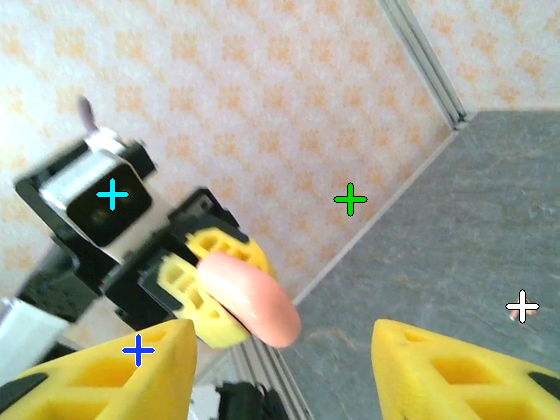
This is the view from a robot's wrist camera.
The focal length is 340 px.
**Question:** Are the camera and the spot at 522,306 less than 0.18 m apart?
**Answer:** no

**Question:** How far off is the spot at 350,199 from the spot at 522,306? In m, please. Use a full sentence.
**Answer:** As the crow flies, the spot at 522,306 to the spot at 350,199 is 0.457 m.

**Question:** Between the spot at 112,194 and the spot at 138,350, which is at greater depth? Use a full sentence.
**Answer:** In this photo, of the spot at 112,194 and the spot at 138,350, the more distant one is the spot at 112,194.

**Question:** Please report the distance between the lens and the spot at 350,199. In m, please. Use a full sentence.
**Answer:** The spot at 350,199 appears at a camera distance of 0.844 m.

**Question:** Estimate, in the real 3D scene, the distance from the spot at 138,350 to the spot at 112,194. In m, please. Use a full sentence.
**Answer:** The 3D distance between the spot at 138,350 and the spot at 112,194 comes to 0.133 m.

